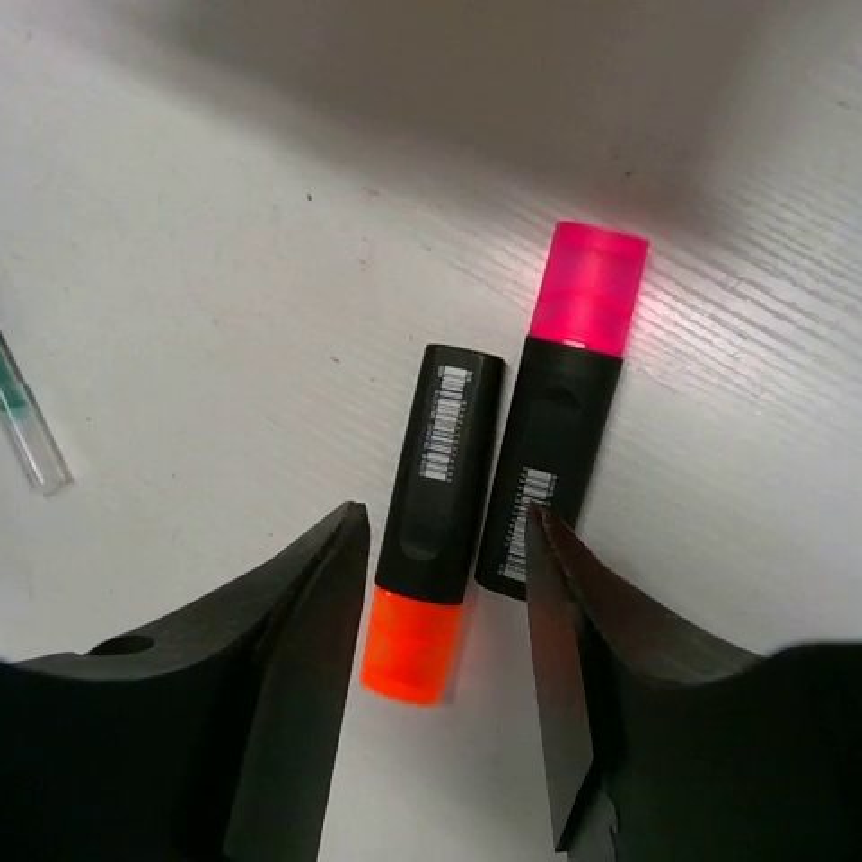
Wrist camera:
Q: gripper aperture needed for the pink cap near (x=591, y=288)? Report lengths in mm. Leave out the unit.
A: 24
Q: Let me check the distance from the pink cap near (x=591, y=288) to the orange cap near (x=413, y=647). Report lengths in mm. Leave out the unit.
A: 114
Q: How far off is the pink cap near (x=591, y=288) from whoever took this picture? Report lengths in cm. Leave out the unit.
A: 18.5
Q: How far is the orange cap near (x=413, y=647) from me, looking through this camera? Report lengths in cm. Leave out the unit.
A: 20.6
